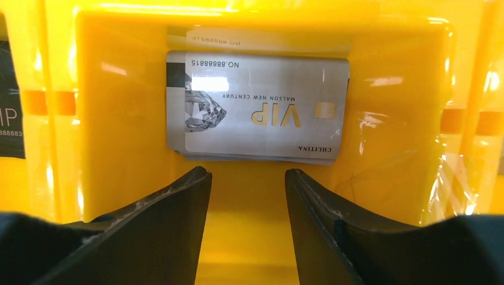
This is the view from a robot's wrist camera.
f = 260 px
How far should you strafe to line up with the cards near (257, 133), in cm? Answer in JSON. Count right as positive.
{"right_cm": 0.6}
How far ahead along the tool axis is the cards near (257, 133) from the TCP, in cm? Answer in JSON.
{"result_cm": 1.4}
